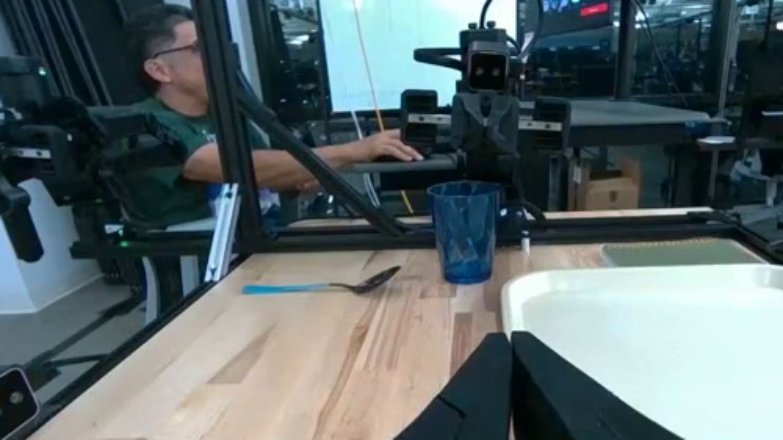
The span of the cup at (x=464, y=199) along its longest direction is 130 mm.
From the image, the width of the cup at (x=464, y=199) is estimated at 71 mm.
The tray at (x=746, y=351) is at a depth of 452 mm.
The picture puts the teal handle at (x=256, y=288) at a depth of 631 mm.
